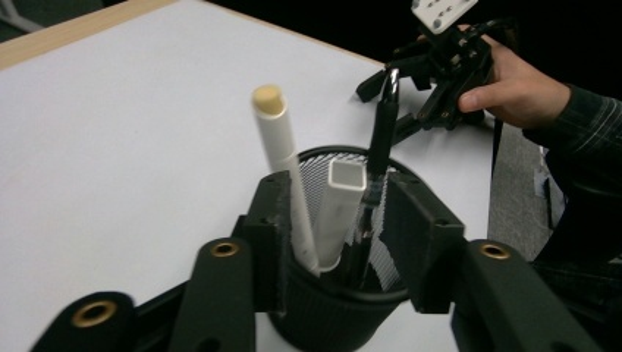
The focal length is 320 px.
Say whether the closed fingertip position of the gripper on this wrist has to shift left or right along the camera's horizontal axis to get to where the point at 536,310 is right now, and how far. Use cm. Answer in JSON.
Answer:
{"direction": "right", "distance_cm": 2.8}

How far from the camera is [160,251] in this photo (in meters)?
0.23

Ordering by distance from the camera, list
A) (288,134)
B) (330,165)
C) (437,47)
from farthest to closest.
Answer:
(437,47), (330,165), (288,134)

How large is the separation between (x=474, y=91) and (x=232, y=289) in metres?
0.30

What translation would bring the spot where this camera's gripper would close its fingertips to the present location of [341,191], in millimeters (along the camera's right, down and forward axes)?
(6, 0, 51)

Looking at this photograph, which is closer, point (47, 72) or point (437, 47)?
point (437, 47)

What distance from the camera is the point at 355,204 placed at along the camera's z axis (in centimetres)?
17.3

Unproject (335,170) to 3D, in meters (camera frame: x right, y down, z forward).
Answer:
(0.013, -0.003, 0.170)

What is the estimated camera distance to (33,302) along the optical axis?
0.638ft

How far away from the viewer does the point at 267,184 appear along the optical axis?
9.6cm

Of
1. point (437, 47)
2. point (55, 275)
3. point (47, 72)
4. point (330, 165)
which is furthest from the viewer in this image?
point (47, 72)

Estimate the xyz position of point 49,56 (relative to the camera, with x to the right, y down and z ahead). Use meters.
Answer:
(-0.302, -0.138, 0.364)

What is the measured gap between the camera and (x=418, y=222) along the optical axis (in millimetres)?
81

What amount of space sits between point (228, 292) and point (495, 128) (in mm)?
427

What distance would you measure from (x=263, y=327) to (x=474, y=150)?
0.29 metres

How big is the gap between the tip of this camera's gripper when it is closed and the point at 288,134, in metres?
0.03

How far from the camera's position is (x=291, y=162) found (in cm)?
13.4

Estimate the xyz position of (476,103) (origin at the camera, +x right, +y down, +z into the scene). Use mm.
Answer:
(151, -67, 290)

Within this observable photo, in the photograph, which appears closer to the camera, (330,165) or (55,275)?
(330,165)

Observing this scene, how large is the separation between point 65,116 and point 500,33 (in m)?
0.43

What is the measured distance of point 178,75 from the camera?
0.37 meters

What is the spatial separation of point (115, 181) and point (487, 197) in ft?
1.11

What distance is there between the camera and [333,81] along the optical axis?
16.33 inches

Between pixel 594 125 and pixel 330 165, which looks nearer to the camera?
pixel 330 165

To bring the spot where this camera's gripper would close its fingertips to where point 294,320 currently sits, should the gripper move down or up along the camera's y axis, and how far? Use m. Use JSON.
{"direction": "down", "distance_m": 0.074}

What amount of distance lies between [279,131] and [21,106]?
0.33 meters

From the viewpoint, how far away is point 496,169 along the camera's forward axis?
133.2cm
